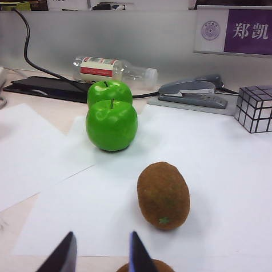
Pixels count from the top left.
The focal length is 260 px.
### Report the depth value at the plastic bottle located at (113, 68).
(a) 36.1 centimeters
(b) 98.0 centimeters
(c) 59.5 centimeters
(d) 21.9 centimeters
(c) 59.5 centimeters

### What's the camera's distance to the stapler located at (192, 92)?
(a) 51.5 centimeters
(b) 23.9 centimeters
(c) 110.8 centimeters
(a) 51.5 centimeters

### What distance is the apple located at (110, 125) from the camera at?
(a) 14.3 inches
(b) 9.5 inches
(a) 14.3 inches

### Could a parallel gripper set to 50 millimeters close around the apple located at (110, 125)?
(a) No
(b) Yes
(a) No

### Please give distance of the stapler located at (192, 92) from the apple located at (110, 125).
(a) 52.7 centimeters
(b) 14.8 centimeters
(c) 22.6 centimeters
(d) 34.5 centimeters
(c) 22.6 centimeters

